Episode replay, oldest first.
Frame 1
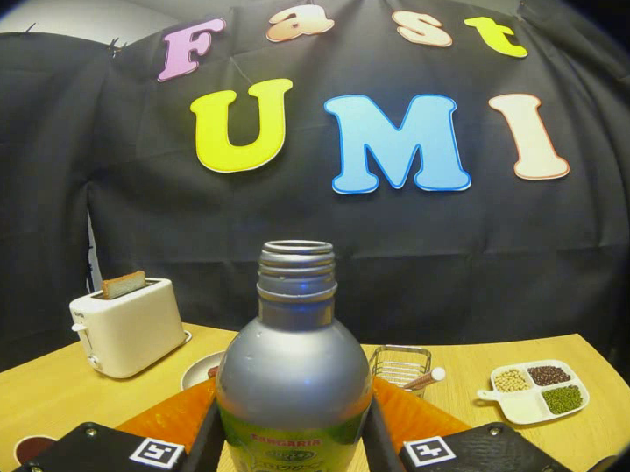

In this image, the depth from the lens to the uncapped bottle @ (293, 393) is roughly 3 in.
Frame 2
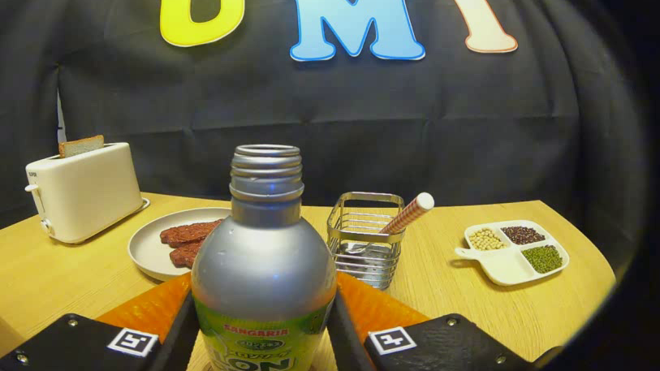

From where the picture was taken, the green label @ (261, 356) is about 4 in away.
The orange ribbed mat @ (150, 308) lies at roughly 3 in from the camera.
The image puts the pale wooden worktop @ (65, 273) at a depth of 8 in.
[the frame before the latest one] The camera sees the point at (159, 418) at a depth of 3 in.
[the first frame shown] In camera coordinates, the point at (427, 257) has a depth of 24 in.
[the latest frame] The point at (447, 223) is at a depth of 17 in.
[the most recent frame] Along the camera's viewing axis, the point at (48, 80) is 19 in out.
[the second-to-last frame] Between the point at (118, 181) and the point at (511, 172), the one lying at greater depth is the point at (118, 181).
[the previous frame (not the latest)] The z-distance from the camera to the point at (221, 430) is 4 in.
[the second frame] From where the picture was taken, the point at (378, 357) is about 3 in away.
